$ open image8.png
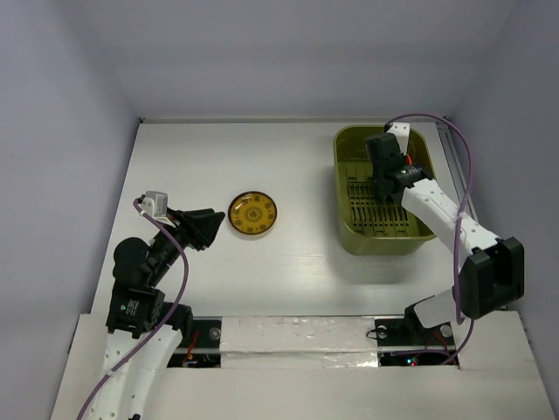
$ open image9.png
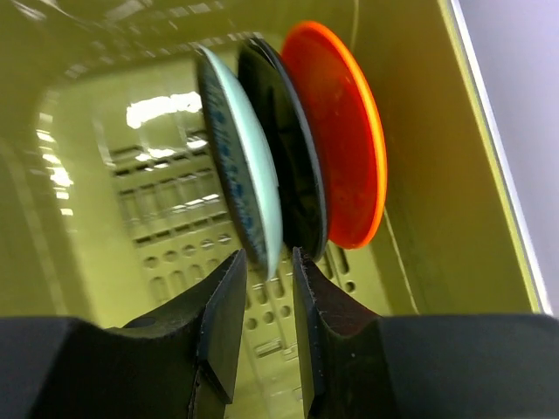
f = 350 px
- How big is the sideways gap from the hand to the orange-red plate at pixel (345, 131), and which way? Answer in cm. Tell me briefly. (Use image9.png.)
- 4.1 cm right, more or less.
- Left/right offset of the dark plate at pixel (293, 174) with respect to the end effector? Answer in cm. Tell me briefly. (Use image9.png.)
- Probably 1.2 cm right.
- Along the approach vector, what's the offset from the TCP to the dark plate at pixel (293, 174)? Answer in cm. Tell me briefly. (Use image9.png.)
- Roughly 5.2 cm ahead of the tips.
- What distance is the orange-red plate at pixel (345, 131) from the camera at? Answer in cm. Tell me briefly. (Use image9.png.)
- Roughly 19.1 cm.
